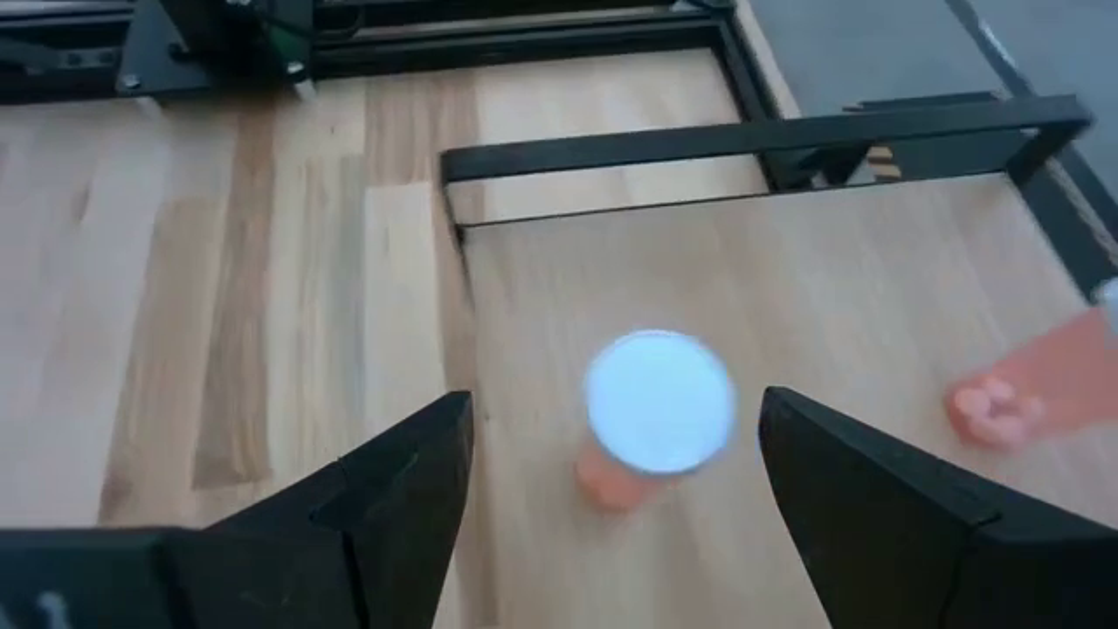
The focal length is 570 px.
The true width of the white cap is 0.026 metres.
